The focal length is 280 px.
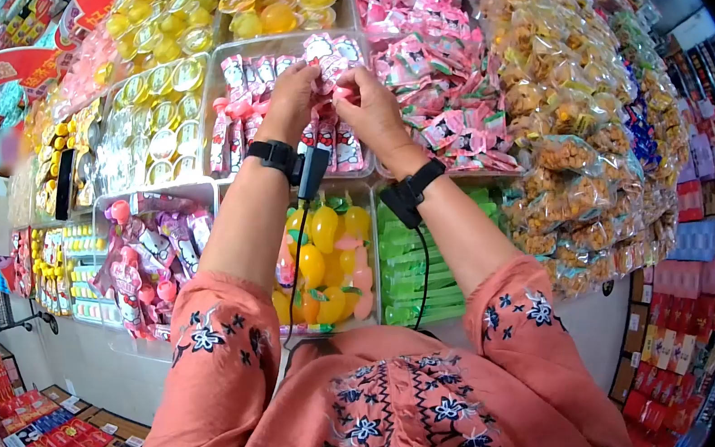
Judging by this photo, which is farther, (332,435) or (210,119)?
(210,119)

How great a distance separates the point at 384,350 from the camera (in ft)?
1.274

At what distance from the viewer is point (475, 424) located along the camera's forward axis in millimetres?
161

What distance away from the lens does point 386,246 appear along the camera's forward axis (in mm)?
549

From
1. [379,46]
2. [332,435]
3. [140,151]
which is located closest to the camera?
[332,435]

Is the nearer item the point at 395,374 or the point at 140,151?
the point at 395,374

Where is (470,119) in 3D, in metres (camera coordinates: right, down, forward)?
(0.213, -0.191, 0.462)

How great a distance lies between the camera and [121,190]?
0.405 m

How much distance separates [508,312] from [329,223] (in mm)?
371

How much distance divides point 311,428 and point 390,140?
12.68 inches

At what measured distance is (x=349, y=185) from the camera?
54.1 centimetres

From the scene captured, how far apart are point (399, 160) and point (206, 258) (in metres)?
0.250

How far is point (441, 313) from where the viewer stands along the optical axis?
22.07 inches

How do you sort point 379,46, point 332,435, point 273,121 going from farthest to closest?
point 379,46 > point 273,121 > point 332,435

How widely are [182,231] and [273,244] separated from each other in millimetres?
202

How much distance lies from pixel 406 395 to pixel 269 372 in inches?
5.45

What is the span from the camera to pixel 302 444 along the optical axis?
15.7 centimetres

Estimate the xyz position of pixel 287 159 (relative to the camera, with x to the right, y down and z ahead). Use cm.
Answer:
(-8.4, -7.8, 32.6)

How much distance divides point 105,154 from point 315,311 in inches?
22.80

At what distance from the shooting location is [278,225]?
323 millimetres

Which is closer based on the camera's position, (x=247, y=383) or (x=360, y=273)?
(x=247, y=383)

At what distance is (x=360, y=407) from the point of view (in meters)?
0.216

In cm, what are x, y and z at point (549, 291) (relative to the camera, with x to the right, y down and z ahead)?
(23.0, 7.9, 26.6)
